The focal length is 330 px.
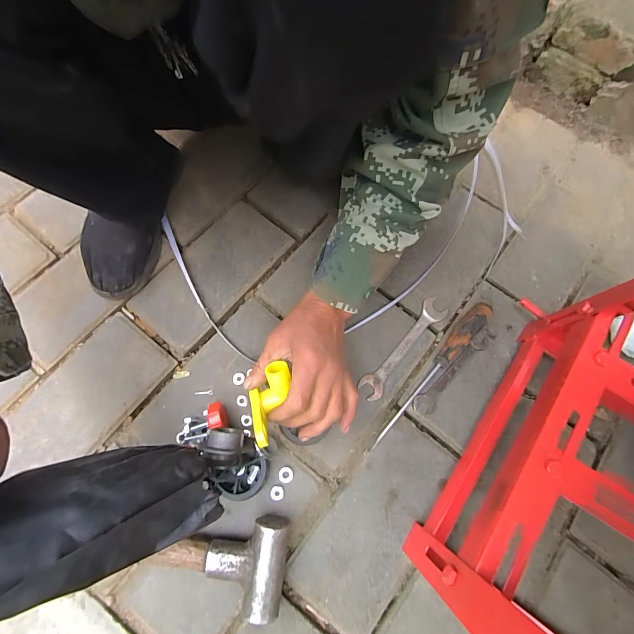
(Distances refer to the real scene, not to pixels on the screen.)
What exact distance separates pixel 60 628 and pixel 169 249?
468 millimetres

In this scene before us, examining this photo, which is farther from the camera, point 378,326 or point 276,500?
point 378,326

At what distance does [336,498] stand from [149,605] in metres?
0.234

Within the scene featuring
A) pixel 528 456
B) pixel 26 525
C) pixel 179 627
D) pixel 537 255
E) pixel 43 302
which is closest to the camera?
pixel 26 525

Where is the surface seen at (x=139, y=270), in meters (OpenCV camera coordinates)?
(-0.246, -0.064, 0.463)

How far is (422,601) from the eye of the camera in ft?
1.243

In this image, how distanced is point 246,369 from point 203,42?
1.172ft

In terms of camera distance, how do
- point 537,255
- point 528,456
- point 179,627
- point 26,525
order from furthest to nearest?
point 537,255 > point 179,627 > point 528,456 > point 26,525

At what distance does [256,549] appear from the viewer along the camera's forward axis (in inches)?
14.28

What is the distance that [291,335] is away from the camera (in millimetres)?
357

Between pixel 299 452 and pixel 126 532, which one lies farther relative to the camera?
pixel 299 452

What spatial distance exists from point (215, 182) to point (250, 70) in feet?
1.332

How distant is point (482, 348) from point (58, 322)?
598 mm

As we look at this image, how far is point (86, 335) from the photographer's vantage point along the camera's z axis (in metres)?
0.463

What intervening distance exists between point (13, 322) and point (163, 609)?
0.344 metres

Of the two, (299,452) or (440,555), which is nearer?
(440,555)

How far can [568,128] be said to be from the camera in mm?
633

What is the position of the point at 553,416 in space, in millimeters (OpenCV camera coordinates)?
(225, 95, 319)

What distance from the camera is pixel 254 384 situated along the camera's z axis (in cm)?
36.3

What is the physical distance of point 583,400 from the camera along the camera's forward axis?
1.057 feet

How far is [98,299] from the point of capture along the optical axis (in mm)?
475

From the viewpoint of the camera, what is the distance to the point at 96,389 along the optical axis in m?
0.443

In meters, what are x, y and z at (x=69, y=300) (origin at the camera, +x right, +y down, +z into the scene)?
(-0.355, -0.024, 0.480)
